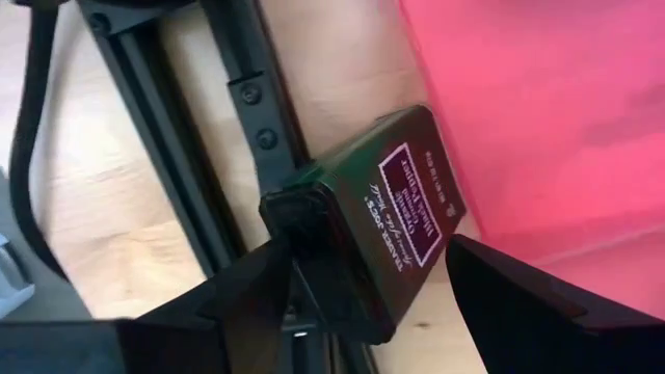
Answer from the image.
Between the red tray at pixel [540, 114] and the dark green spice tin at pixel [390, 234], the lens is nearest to the dark green spice tin.
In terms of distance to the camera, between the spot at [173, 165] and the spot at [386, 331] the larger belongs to the spot at [173, 165].
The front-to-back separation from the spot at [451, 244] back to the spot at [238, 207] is 0.099m.
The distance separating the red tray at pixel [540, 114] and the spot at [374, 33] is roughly 0.086m.
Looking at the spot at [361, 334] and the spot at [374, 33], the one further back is the spot at [374, 33].
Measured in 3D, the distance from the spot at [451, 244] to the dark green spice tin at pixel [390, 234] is 0.020m.
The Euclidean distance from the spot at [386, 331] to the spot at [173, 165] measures 0.137m.
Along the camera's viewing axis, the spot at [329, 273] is 0.102m out.
